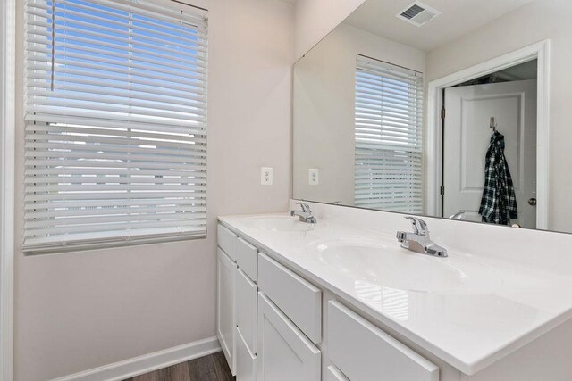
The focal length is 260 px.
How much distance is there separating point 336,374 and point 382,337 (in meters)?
0.20

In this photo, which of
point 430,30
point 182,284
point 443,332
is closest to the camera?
point 443,332

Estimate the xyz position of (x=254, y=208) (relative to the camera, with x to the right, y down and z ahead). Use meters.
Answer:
(-0.22, 0.12, 1.79)

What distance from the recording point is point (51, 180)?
129 centimetres

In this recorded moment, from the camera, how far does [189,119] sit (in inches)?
62.4

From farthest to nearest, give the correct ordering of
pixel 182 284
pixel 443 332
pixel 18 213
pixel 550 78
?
pixel 182 284 > pixel 18 213 > pixel 550 78 > pixel 443 332

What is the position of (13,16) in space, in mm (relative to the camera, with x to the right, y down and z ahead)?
(-1247, -799, 1200)

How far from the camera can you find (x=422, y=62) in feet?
3.54

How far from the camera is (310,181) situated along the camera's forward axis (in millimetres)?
1772

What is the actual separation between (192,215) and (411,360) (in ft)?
4.67

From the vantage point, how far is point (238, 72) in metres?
1.72

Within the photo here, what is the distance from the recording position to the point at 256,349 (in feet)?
3.39

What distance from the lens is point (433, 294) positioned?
1.85 ft

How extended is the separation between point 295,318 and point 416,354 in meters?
0.40

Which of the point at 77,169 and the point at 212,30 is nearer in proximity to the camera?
the point at 77,169

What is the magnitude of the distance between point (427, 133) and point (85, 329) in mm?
1924

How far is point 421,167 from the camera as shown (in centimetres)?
108

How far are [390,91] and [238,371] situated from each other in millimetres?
1533

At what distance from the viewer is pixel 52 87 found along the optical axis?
130 centimetres

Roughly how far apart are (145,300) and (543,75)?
1.95 metres

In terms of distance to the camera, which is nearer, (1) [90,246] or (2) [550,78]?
(2) [550,78]

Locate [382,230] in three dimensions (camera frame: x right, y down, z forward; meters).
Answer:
(0.44, 0.18, 1.20)

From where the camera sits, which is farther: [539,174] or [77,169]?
[77,169]
